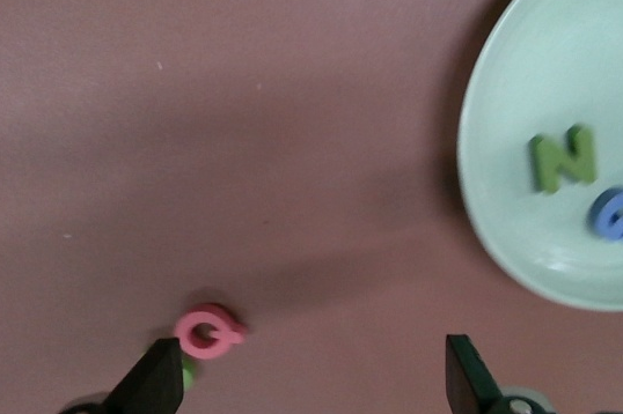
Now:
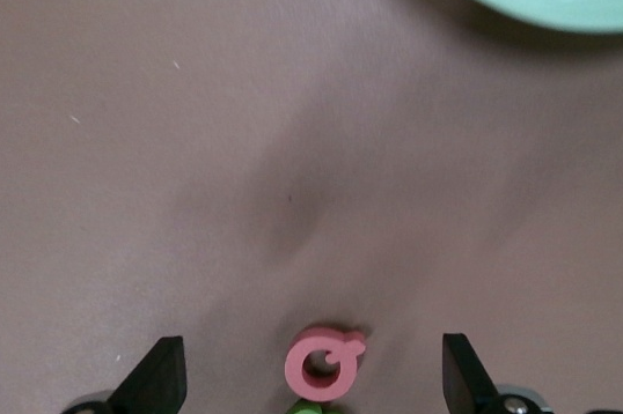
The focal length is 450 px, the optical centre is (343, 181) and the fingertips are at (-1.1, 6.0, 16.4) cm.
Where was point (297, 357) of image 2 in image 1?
[193, 320]
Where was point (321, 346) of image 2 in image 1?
[213, 323]
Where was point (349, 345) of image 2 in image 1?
[232, 333]
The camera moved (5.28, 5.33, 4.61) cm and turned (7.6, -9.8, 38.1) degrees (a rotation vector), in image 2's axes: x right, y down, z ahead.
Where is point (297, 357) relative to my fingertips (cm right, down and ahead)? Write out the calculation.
Same point in image 1: (193, 320)
Lens distortion: small
With the camera's turn undone = (193, 320) rotated by (-7.6, 9.8, -38.1) degrees = (403, 422)
Shift in x = 403 - 297 = 106 px
Pixels from centre = 403 - 343 = 60 px
Depth = (focal length * move right - pixels from centre * move ahead) / shift = (450 * 5.28 - 60 * 4.61) / 106 = (2376 - 276.6) / 106 = 2099.4 / 106 = 19.8 cm
Right of the camera = (x - centre x) * depth / focal length = (297 - 343) * 19.8 / 450 = -2.0 cm
Down from the camera = (y - centre y) * depth / focal length = (357 - 181) * 19.8 / 450 = 7.7 cm
From the fingertips = (right, down, depth) - fingertips = (-2.0, 7.7, 19.8) - (-1.1, 6.0, 16.4) = (-0.9, 1.7, 3.4) cm
Between the fingers? no
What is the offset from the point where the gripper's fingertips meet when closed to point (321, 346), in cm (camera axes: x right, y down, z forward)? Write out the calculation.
Same point in image 1: (213, 323)
Lens distortion: small
With the camera's turn undone = (213, 323) rotated by (-7.6, 9.8, -38.1) degrees = (421, 413)
Shift in x = 421 - 321 = 100 px
Pixels from centre = 421 - 343 = 78 px
Depth = (focal length * move right - pixels from centre * move ahead) / shift = (450 * 5.28 - 78 * 4.61) / 100 = (2376 - 359.58) / 100 = 2016.42 / 100 = 20.2 cm
Right of the camera = (x - centre x) * depth / focal length = (321 - 343) * 20.2 / 450 = -1.0 cm
Down from the camera = (y - centre y) * depth / focal length = (346 - 181) * 20.2 / 450 = 7.4 cm
From the fingertips = (right, down, depth) - fingertips = (-1.0, 7.4, 20.2) - (-1.1, 6.0, 16.4) = (0.1, 1.4, 3.8) cm
Between the fingers? no
